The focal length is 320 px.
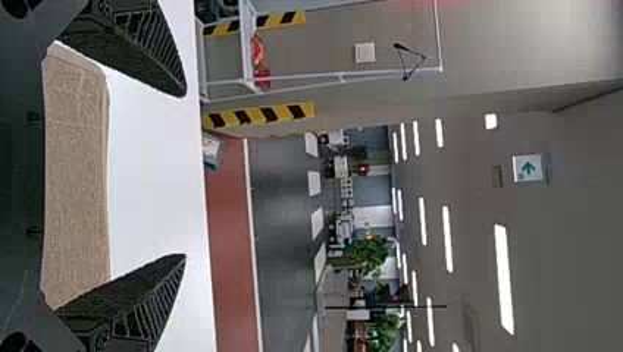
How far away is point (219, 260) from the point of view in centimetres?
254.1

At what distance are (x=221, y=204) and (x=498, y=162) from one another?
3.17m

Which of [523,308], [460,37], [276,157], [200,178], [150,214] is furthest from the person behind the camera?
[276,157]

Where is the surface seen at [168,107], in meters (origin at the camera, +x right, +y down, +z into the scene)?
(-0.204, -0.095, 0.451)

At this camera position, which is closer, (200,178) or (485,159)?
(200,178)

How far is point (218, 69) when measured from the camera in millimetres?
2199

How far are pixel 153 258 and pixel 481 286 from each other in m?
5.25

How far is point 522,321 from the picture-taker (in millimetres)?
3434

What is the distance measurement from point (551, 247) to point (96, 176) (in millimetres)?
3484

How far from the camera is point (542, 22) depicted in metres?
1.88

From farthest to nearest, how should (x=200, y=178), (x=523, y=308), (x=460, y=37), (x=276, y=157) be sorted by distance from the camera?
(x=276, y=157)
(x=523, y=308)
(x=460, y=37)
(x=200, y=178)

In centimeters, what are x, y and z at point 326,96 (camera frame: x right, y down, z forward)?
(10.0, -51.8, 209.2)

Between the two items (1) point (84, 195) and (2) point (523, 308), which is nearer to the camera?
(1) point (84, 195)

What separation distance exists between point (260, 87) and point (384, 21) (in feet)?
2.96

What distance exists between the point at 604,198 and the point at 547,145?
2.411ft

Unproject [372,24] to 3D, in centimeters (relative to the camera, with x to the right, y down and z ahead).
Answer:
(39.3, -97.6, 204.9)

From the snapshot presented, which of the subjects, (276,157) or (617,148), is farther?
(276,157)

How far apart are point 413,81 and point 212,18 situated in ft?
4.81

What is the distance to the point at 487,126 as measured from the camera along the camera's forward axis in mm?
3907

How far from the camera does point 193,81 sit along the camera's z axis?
0.52 m

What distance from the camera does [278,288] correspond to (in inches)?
159.64

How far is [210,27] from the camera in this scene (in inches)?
86.80

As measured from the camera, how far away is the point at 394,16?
202.4 centimetres
